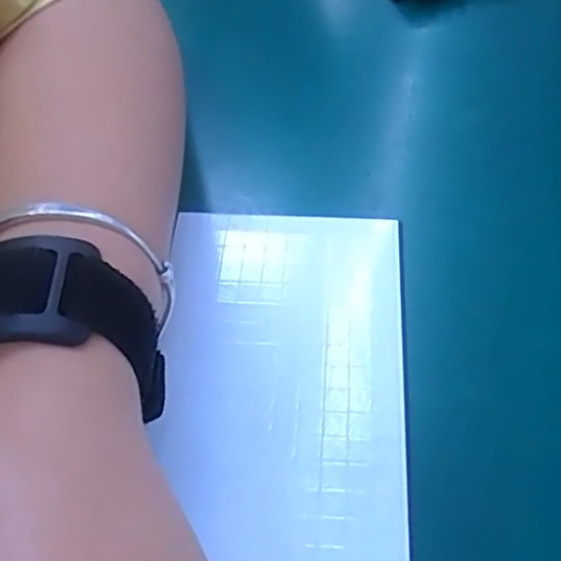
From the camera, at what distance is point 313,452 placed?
0.222 meters

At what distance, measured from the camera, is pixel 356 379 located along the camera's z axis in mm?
234

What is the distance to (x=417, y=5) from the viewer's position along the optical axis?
37.3cm

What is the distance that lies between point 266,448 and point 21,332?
0.336ft

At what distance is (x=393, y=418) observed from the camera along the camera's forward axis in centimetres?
22.5

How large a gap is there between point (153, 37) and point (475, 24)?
0.232m

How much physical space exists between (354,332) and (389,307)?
1.7 cm

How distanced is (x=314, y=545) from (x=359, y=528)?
0.050 feet

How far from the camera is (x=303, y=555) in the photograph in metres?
0.203

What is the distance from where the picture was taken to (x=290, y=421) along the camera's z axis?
0.229 metres

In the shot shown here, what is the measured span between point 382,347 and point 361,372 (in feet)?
0.042

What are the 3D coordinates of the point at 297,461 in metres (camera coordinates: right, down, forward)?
(0.006, 0.062, 0.220)

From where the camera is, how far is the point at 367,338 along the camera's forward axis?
0.242m

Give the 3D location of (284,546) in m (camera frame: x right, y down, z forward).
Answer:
(0.002, 0.085, 0.204)

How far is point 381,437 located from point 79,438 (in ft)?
0.385

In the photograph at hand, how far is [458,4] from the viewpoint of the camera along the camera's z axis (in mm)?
359

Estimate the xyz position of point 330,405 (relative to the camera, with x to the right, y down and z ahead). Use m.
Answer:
(0.018, 0.046, 0.230)

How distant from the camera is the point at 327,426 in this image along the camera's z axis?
0.227 meters
